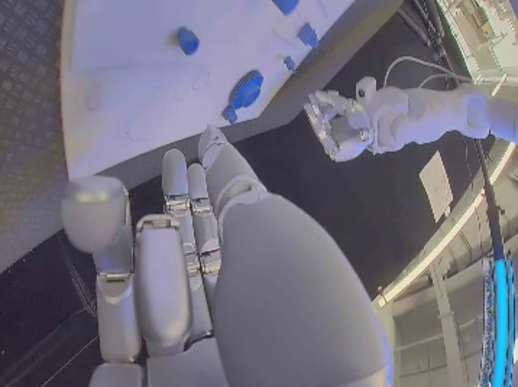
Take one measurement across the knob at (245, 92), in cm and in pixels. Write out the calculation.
Real size ≈ 6.1 cm
Opposite edges: (230, 109), (261, 76)
Apparent size = √((261 − 230)² + (109 − 76)²) = 45 px
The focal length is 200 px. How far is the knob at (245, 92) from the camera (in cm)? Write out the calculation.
Distance = focal length × real size ÷ apparent size = 200 × 6.1 ÷ 45 = 27.1 cm
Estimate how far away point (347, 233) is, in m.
1.026
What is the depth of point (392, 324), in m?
2.470
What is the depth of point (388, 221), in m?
0.957
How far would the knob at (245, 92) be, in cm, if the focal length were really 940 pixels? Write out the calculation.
Distance = focal length × real size ÷ apparent size = 940 × 6.1 ÷ 45 = 127.4 cm
